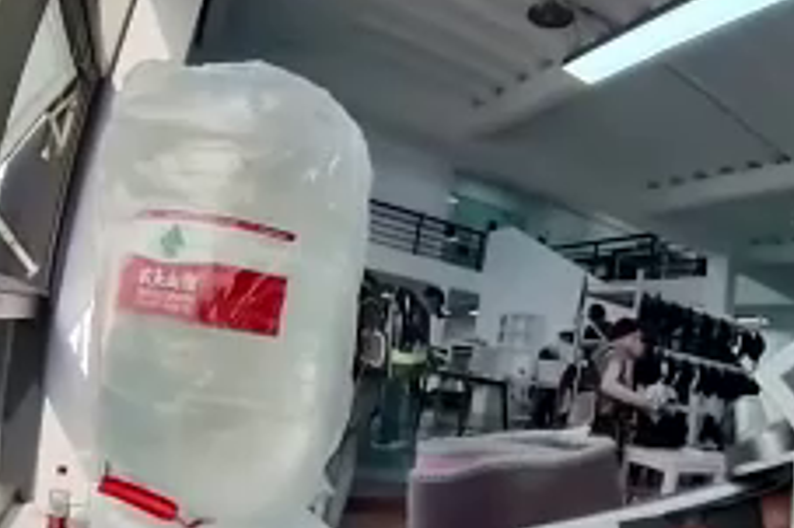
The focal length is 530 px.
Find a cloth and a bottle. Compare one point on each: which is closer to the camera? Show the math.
Cloth: at (484, 498), depth ~ 21.3 cm
Bottle: at (204, 295), depth ~ 45.3 cm
Compare the depths: 21.3 < 45.3
Answer: cloth
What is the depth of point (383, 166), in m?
4.796
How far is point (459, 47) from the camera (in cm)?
283.0
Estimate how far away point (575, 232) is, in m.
4.781
